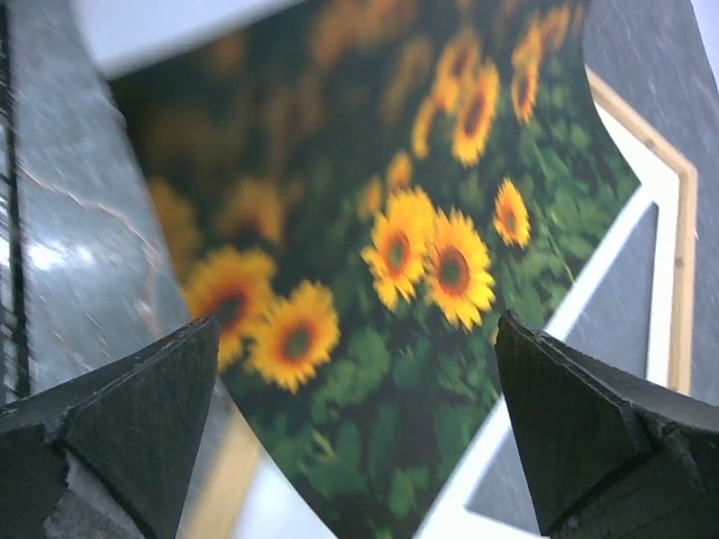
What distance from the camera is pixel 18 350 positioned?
0.624ft

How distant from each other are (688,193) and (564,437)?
46.5cm

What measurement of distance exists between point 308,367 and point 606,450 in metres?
0.179

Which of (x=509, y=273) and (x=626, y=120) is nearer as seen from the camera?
(x=509, y=273)

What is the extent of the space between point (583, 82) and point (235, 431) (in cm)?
40.6

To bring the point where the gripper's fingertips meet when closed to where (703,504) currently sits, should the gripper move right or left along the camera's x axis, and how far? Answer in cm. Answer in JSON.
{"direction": "right", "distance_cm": 4.4}

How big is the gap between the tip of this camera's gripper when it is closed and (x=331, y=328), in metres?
0.110

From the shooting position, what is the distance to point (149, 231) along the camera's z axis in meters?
0.225

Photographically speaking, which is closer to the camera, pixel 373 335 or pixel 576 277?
pixel 373 335

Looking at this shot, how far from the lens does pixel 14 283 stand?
7.66 inches

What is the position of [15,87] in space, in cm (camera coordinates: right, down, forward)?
(-15.0, -7.9, 21.1)

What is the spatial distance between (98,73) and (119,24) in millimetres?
31

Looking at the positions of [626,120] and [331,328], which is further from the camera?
[626,120]

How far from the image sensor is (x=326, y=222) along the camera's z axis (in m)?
0.268

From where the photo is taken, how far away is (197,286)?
0.751 feet

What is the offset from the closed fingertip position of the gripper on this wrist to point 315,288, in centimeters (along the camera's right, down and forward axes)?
(-2.3, -0.7, 10.9)

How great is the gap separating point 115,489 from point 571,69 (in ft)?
1.504

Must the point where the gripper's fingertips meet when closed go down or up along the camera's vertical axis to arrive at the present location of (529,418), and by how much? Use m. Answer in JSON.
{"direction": "down", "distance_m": 0.019}

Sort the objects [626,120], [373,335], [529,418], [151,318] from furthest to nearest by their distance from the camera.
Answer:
[626,120]
[373,335]
[151,318]
[529,418]

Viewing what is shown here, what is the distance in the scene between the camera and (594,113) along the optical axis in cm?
42.6

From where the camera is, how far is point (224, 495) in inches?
8.34

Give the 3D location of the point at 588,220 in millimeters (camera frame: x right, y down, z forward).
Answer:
(186, -40, 393)

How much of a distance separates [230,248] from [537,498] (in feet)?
0.579

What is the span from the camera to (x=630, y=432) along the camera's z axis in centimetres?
7.5

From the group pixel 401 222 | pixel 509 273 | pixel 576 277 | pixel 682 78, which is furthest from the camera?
pixel 682 78

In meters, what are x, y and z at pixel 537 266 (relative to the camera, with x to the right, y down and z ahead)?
(0.129, -0.002, 0.350)

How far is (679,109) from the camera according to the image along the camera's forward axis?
52.1 centimetres
